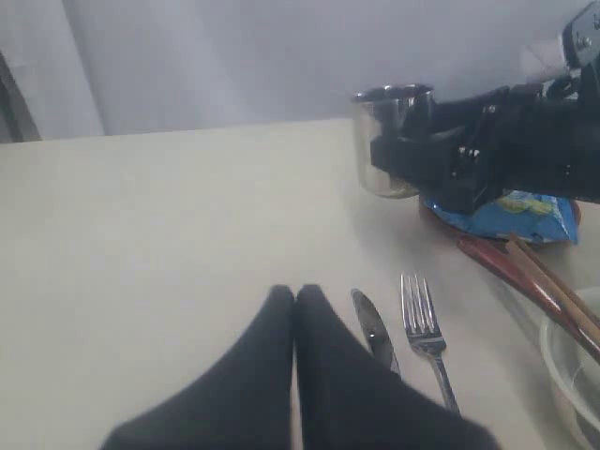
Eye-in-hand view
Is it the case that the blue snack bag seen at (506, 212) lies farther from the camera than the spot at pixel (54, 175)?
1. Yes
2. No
2. No
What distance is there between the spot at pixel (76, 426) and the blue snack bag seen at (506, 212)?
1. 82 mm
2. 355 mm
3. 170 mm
2. 355 mm
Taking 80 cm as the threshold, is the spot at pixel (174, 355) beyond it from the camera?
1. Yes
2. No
2. No
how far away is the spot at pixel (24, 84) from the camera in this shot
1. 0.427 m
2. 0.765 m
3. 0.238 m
2. 0.765 m
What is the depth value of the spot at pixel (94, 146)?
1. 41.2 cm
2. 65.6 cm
2. 65.6 cm
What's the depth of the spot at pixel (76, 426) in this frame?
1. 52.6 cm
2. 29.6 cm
2. 29.6 cm
